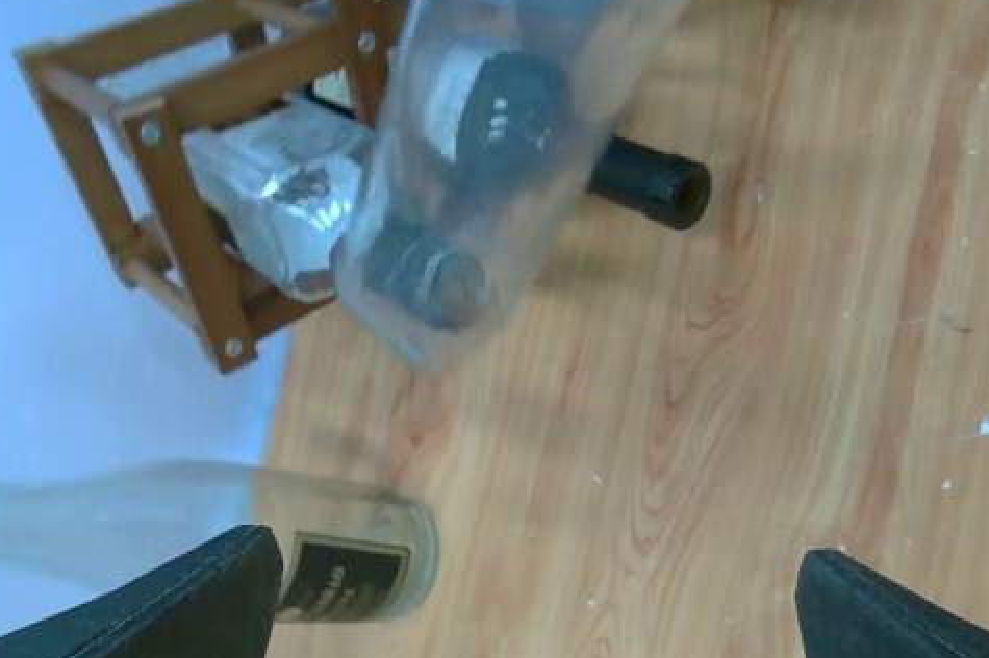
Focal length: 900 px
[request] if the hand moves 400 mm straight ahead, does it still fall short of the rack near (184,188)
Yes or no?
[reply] No.
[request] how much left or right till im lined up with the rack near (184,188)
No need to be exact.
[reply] 15 cm left.
